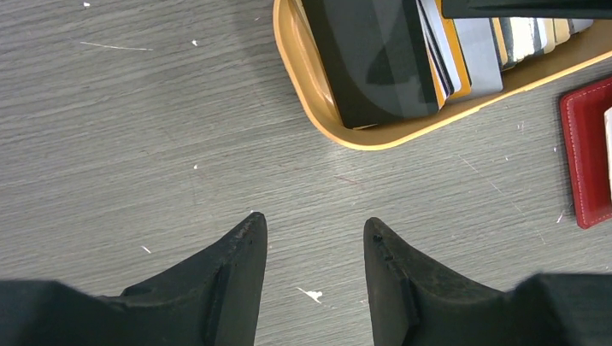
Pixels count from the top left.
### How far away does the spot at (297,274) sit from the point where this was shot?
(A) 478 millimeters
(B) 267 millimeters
B

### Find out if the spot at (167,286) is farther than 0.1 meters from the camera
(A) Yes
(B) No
B

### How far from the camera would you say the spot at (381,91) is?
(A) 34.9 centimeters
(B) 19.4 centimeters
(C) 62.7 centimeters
B

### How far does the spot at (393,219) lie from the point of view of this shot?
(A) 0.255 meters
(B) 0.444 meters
A

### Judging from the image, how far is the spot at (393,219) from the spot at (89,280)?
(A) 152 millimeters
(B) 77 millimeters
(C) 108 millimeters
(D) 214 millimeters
D

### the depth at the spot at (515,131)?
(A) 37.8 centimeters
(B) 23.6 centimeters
B

